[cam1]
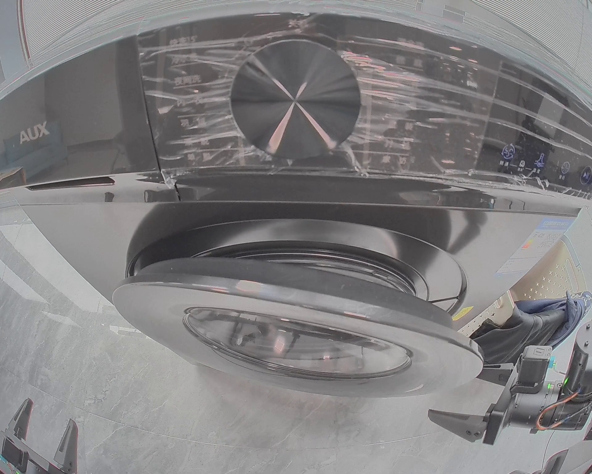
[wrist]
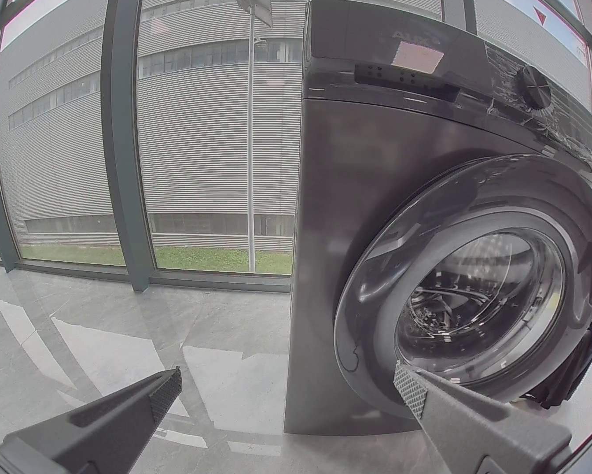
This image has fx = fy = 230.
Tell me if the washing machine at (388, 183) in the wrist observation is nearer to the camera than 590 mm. Yes
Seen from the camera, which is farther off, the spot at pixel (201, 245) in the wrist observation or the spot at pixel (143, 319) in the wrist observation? spot at pixel (201, 245) in the wrist observation
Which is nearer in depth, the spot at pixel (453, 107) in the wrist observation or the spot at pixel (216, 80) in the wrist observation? spot at pixel (453, 107) in the wrist observation
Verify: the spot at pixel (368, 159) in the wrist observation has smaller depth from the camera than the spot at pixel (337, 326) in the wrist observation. Yes
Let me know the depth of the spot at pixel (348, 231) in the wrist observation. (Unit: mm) 270
